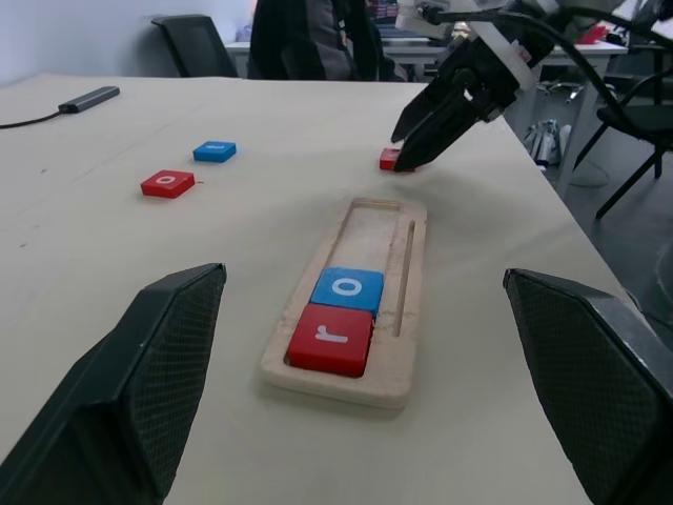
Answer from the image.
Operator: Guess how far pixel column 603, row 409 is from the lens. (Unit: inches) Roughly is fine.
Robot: 3
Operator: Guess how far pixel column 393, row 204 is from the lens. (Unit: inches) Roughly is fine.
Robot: 13
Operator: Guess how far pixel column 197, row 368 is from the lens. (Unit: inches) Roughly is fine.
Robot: 3
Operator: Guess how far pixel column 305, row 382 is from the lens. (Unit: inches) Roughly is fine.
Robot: 7
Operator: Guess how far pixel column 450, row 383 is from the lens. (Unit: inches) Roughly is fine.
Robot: 7
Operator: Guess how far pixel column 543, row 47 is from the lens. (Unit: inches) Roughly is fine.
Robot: 11
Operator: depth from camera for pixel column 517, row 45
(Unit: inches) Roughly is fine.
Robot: 11
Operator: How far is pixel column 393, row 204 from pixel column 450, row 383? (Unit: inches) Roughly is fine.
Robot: 7
